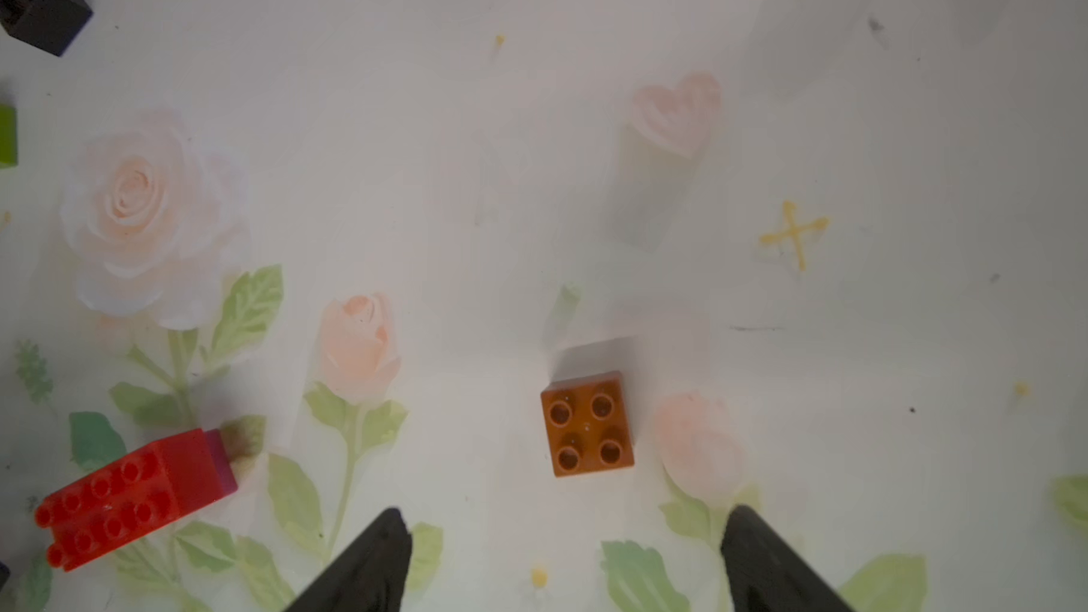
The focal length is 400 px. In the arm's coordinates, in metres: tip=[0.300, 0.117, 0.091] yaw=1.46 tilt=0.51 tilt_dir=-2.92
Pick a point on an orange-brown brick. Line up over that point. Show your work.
Orange-brown brick: pixel (587, 425)
Going straight down, the gripper lands at: (596, 436)
Offset right in the image ~ -0.003 m
Offset up in the image ~ 0.004 m
Image right, in the arm's axes = (cos(yaw), sin(yaw)) = (cos(1.46), sin(1.46)) = (0.111, 0.994)
Image up, in the arm's axes = (-sin(yaw), cos(yaw)) = (-0.994, 0.111)
Move = offset right * image right + offset up * image up = -0.003 * (0.111, 0.994) + 0.004 * (-0.994, 0.111) = (-0.004, -0.003) m
Goal = tip + move = (0.300, 0.117) + (-0.004, -0.003) = (0.296, 0.114) m
Length of the move = sqrt((-0.004)**2 + (-0.003)**2) = 0.005 m
Lined up to begin with (within 0.02 m)? 0.005 < 0.02, so yes
